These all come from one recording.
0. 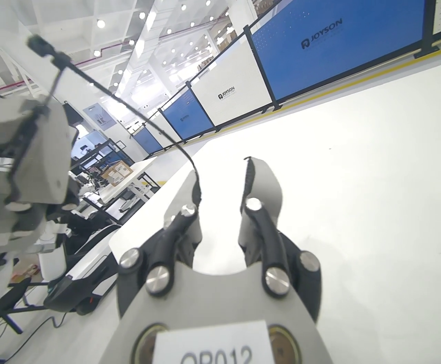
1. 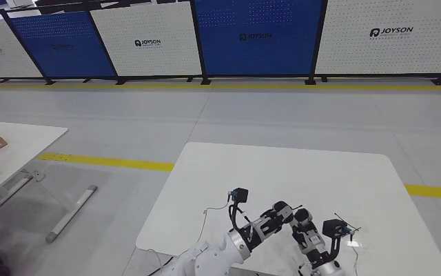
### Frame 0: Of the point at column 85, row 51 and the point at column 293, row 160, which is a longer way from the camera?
The point at column 85, row 51.

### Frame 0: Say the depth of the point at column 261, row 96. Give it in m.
Approximately 2.45m.

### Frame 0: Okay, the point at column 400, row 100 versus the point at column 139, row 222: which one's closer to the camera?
The point at column 400, row 100.

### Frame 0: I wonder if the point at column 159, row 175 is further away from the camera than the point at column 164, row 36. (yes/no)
No.

